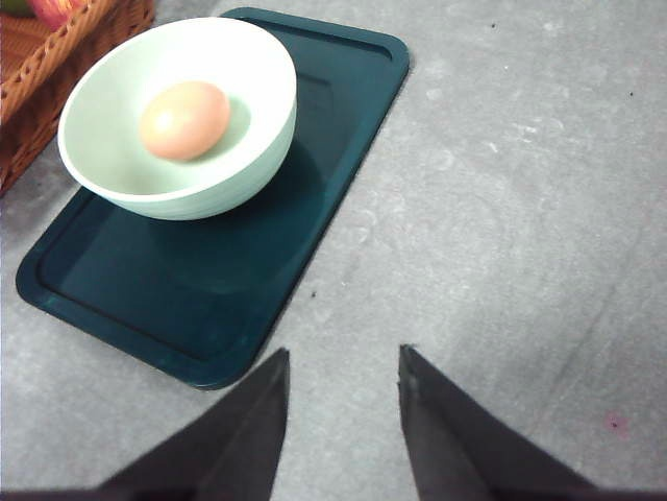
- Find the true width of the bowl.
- 129 mm
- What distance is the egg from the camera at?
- 279 mm
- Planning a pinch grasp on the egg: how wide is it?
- 57 mm
